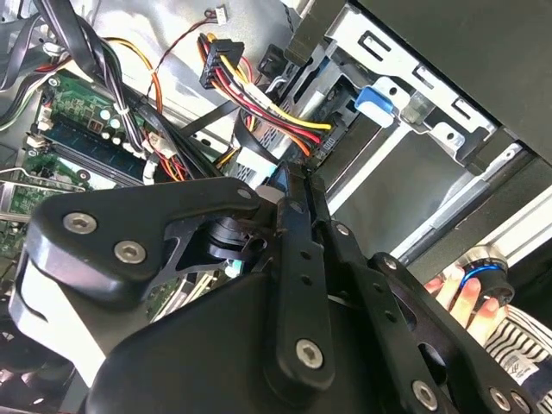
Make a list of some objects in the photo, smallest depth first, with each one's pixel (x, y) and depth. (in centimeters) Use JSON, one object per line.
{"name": "black cable connector", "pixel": [233, 51], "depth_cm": 15.0}
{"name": "multicolored wire bundle", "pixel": [231, 82], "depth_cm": 15.3}
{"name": "black cable connector", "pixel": [273, 64], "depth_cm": 24.5}
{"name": "multicolored wire bundle", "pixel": [172, 167], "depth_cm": 26.3}
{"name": "green circuit board", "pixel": [73, 98], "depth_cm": 27.4}
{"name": "green circuit board", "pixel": [24, 200], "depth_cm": 32.6}

